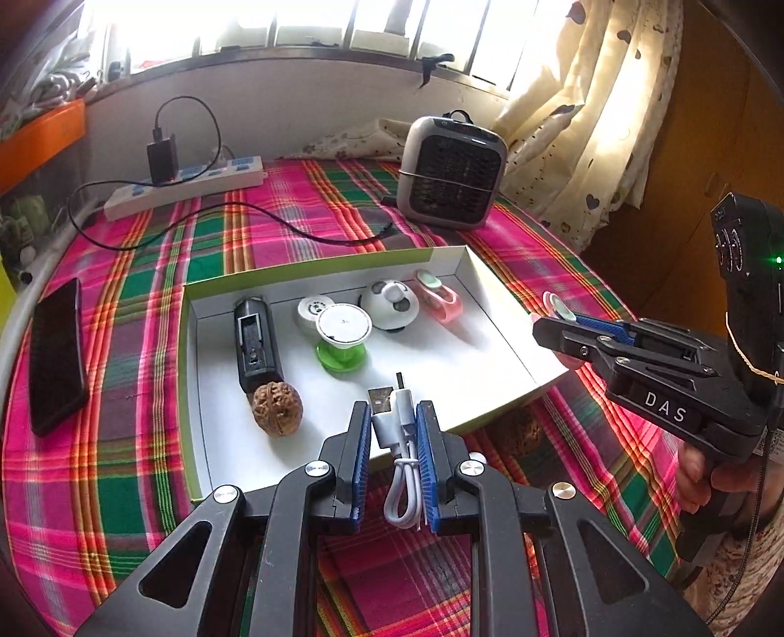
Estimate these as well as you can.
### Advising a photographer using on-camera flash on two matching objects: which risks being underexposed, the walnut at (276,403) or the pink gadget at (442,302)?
The pink gadget

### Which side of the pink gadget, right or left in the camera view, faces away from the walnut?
Right

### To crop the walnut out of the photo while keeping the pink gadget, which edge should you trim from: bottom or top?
Bottom

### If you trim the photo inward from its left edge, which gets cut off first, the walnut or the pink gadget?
The walnut

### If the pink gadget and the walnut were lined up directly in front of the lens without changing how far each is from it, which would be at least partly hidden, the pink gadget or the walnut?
The pink gadget

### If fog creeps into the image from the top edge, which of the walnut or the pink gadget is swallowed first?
The pink gadget

